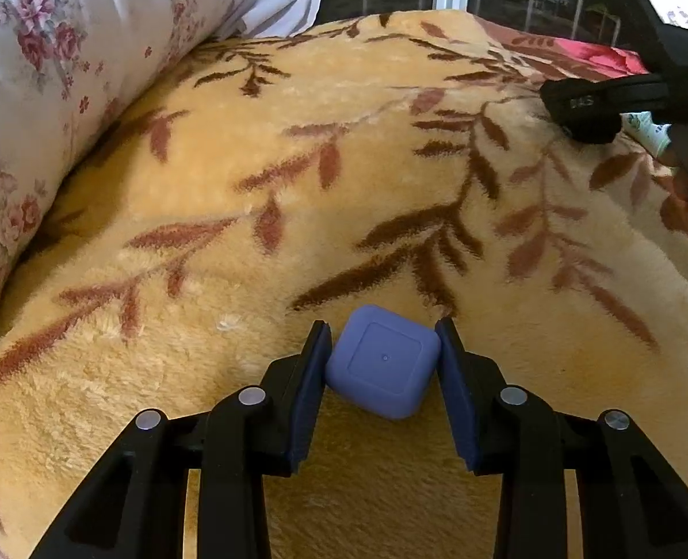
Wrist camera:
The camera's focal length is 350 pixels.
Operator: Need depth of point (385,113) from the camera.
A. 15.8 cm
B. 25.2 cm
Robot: B.
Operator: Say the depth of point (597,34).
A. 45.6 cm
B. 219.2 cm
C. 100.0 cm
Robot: A.
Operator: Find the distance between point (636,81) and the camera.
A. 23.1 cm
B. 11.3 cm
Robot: B.
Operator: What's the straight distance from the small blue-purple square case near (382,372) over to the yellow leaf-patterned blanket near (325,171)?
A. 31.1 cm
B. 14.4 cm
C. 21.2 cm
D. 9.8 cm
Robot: B.
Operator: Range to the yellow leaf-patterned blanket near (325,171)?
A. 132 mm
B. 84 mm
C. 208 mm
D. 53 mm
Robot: C.
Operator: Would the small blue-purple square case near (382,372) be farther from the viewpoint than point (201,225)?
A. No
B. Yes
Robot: A.
